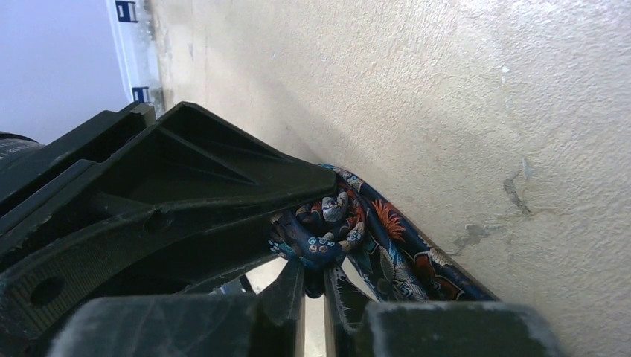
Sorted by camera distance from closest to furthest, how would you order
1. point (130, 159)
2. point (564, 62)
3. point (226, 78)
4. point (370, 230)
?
point (564, 62) → point (130, 159) → point (370, 230) → point (226, 78)

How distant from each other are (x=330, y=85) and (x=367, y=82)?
0.026m

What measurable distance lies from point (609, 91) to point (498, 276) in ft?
0.199

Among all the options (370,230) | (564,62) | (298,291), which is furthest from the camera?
(370,230)

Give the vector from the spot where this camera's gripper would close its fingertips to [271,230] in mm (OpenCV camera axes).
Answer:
(-20, -14, 2)

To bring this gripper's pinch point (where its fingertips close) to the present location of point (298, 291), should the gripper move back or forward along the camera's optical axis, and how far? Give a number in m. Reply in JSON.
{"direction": "back", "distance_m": 0.049}

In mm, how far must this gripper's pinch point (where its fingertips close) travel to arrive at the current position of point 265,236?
28

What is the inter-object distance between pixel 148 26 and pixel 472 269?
0.541 meters

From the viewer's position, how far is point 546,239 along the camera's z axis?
3.50 inches

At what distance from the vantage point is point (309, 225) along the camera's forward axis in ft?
0.465

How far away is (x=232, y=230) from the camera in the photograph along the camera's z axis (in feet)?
0.496

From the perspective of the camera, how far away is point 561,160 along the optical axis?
82 millimetres

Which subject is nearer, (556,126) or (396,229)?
(556,126)

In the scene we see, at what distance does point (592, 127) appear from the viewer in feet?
0.247

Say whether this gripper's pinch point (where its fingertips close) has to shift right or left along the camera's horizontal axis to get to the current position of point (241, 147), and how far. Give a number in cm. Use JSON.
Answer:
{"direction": "left", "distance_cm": 3.5}

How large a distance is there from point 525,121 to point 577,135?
0.041 ft

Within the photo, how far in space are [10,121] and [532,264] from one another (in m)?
0.825

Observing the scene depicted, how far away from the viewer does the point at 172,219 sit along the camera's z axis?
110 mm

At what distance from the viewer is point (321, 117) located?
16.7cm

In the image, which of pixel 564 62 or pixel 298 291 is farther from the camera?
pixel 298 291

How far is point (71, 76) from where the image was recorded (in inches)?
23.82

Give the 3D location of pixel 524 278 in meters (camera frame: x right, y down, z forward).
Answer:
(0.061, 0.029, 0.096)

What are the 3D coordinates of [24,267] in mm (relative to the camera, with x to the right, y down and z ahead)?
(-72, 21, 77)

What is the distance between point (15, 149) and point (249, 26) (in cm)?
14.7

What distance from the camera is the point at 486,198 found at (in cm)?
10.1

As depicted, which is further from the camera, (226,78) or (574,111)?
(226,78)

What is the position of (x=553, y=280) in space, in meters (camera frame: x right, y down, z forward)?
(0.065, 0.028, 0.090)
